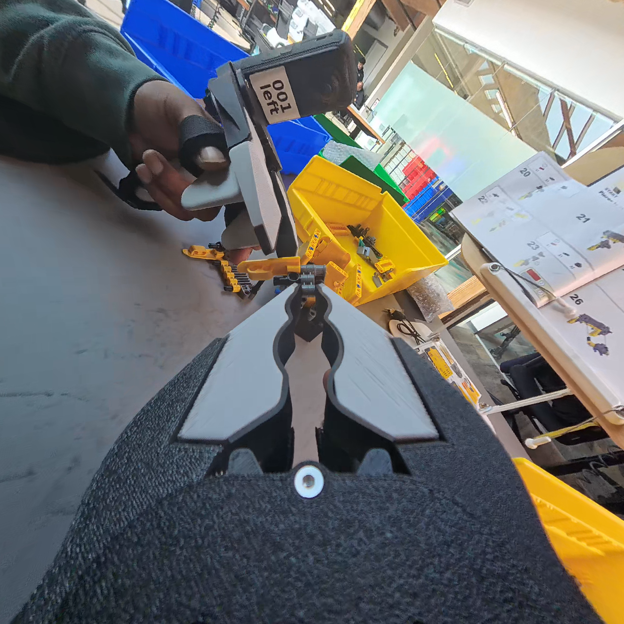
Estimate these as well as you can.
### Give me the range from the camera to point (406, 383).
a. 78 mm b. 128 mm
a. 78 mm

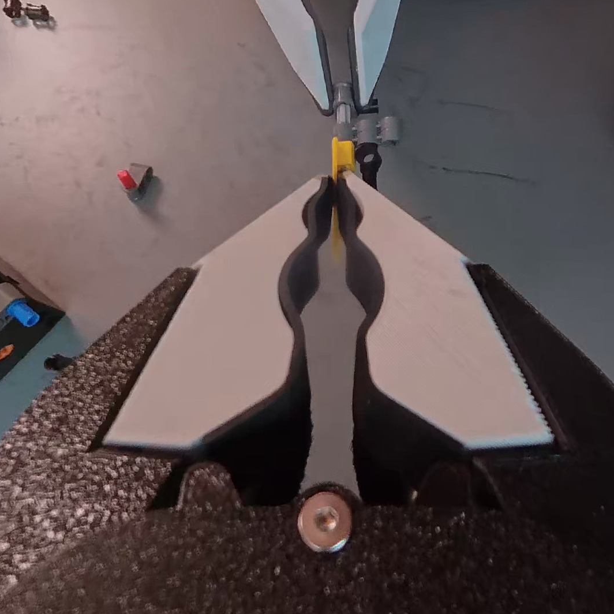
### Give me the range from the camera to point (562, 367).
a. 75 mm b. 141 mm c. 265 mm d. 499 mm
a. 75 mm

